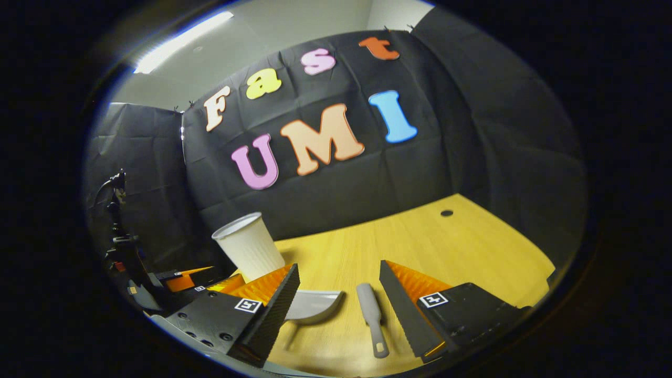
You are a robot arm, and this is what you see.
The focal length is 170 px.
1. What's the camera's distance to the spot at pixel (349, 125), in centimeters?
52.7
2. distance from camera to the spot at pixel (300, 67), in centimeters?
47.3
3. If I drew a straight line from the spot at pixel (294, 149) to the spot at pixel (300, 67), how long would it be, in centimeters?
39.0
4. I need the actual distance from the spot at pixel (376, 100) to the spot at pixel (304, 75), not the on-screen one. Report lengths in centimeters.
29.6
